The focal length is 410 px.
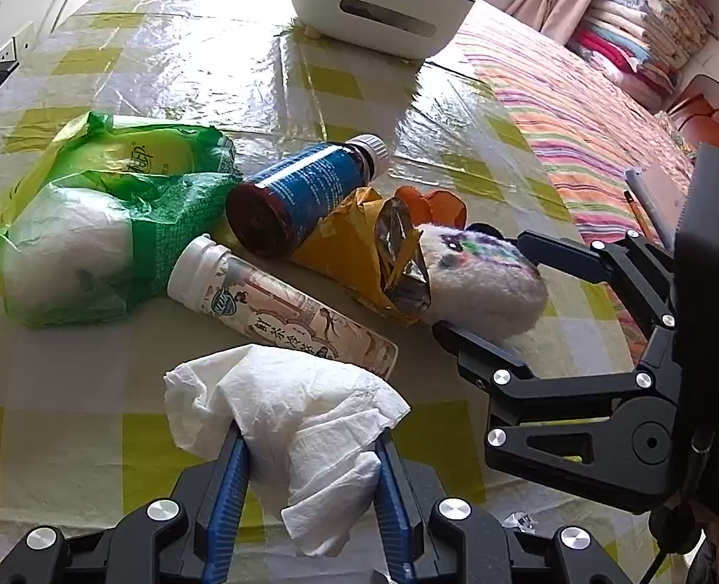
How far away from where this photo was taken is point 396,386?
0.660ft

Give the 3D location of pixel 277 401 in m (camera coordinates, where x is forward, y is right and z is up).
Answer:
(0.105, -0.022, -0.029)

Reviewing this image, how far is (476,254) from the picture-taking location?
20.3cm

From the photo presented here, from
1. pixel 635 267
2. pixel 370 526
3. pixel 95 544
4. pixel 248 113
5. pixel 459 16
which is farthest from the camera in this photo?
pixel 459 16

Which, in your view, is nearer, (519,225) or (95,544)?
(95,544)

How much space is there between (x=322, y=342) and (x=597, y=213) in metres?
0.436

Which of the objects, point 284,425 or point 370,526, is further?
point 370,526

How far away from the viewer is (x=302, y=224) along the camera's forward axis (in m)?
0.195

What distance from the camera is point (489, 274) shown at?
19.7cm

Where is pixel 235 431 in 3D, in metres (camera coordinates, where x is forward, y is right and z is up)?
(0.101, -0.032, -0.037)

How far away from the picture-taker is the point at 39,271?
0.126 meters

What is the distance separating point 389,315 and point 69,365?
15.4 centimetres

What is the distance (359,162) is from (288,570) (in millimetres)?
209

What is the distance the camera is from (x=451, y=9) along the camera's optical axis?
381 mm

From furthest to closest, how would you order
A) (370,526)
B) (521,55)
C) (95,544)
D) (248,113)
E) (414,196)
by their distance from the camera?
(521,55), (248,113), (414,196), (370,526), (95,544)

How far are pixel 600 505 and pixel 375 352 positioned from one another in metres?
0.195

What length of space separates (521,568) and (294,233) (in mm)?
165

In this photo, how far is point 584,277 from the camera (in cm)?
20.3

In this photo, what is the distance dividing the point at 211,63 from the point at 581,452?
38.4 centimetres

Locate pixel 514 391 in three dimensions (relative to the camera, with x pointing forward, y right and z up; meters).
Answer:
(0.151, 0.062, -0.037)

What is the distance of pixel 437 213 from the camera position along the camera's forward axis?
0.241m

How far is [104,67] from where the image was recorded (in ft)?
0.869
